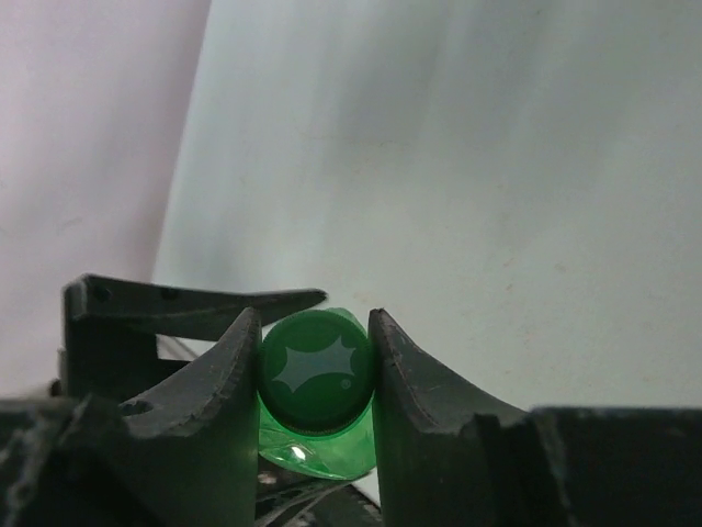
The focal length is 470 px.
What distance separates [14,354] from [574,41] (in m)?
0.755

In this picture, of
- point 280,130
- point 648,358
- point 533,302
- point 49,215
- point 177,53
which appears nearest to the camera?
point 648,358

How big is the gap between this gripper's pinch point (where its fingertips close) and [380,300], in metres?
0.282

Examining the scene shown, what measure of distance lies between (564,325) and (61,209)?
0.632 m

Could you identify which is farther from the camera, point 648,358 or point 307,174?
point 307,174

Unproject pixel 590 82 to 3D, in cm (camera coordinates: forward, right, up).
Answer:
(32.9, 16.2, 12.2)

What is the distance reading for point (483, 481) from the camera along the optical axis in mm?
48

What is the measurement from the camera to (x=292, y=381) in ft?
0.344

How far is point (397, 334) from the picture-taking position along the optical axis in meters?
0.120

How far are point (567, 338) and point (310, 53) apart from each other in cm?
38.2

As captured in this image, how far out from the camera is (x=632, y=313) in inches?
11.99

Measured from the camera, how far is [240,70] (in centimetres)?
58.7

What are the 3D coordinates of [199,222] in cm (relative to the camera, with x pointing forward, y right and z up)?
(62.7, -20.6, 5.6)

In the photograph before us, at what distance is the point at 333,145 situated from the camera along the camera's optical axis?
1.563ft

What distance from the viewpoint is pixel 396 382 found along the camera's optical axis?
0.300ft

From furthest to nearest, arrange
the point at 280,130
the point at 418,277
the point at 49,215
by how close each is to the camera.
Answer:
the point at 49,215, the point at 280,130, the point at 418,277

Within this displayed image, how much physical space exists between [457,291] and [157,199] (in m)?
0.532

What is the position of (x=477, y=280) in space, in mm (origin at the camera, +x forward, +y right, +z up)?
(371, 97, -13)

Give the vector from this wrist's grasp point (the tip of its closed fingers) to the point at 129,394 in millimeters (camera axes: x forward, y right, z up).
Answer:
(73, -97, -46)

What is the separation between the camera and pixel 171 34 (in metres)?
0.667

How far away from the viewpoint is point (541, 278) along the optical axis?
34.1 cm

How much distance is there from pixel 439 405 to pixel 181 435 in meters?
0.041

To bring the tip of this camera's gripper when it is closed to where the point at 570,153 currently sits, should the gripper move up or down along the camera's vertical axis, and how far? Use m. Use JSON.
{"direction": "up", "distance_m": 0.094}

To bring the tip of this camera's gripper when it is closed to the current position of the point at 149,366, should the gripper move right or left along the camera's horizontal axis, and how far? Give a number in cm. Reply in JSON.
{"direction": "left", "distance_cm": 9.2}

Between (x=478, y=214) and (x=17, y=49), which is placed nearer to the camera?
(x=478, y=214)

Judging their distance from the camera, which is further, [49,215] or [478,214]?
[49,215]

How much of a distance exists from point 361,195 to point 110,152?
0.419 meters
